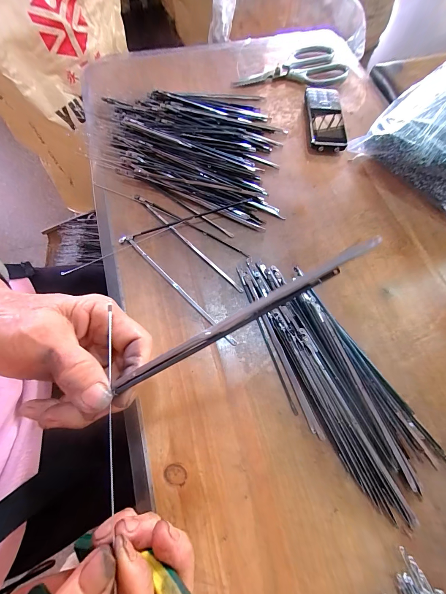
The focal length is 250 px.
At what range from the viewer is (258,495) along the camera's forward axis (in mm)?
226

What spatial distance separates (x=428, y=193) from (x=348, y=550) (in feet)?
1.372

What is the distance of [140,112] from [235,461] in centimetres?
46.3

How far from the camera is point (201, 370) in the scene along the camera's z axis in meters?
0.263

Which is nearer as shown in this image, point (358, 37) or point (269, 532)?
point (269, 532)

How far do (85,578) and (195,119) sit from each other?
463mm

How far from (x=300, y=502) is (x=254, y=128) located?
0.464m

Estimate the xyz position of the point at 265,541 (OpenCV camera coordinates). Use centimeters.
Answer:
(3.6, 20.9, 21.5)

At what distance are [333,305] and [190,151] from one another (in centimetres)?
27.7

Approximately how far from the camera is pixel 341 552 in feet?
0.706

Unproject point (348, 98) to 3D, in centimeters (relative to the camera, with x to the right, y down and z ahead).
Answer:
(20.2, -32.0, 40.7)

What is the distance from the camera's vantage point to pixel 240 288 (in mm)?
296

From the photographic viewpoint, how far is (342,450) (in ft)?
0.774

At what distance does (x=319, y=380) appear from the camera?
9.95 inches

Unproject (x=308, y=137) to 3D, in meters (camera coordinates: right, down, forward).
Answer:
(0.130, -0.244, 0.387)

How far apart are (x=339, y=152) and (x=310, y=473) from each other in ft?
1.348

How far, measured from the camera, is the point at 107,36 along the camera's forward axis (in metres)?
0.608

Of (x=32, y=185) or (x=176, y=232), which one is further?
(x=32, y=185)

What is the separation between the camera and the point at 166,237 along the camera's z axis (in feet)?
1.033

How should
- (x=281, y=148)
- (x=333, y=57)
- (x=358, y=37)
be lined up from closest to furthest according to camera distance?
(x=281, y=148), (x=333, y=57), (x=358, y=37)

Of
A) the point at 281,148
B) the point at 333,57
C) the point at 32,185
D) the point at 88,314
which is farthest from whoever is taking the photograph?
the point at 32,185

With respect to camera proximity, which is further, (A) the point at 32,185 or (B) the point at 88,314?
(A) the point at 32,185

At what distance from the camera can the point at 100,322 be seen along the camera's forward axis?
6.85 inches
